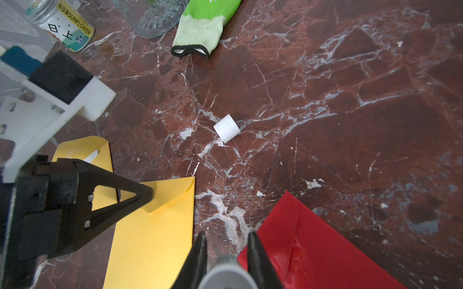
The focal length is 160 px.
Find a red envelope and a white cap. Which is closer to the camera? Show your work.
Red envelope: pixel (316, 259), depth ~ 13.1 cm
White cap: pixel (227, 129), depth ~ 17.6 cm
Compare the depths: 13.1 < 17.6
Closer: red envelope
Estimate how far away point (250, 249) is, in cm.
7.9
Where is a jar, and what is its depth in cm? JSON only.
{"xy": [53, 15], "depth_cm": 34.4}
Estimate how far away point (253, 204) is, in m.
0.163
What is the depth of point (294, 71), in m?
0.198
